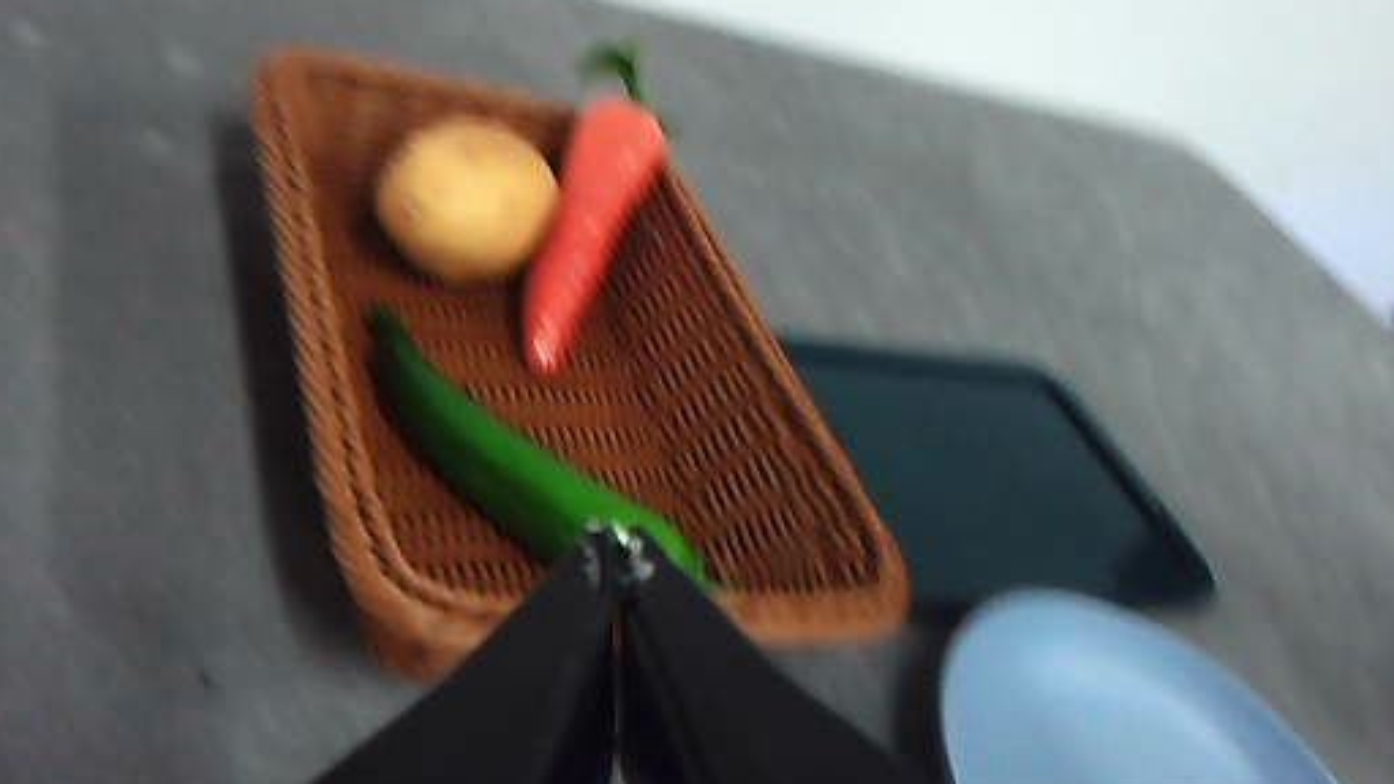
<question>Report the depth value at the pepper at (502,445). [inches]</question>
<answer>I'd say 16.2 inches.</answer>
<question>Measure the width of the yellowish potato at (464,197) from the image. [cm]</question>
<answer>The yellowish potato at (464,197): about 6.9 centimetres.</answer>
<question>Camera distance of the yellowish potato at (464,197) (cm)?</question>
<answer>Somewhere near 47.2 centimetres.</answer>
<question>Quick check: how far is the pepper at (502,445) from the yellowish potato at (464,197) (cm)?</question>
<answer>roughly 10.9 centimetres</answer>
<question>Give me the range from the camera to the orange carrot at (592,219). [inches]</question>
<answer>Somewhere near 20.3 inches.</answer>
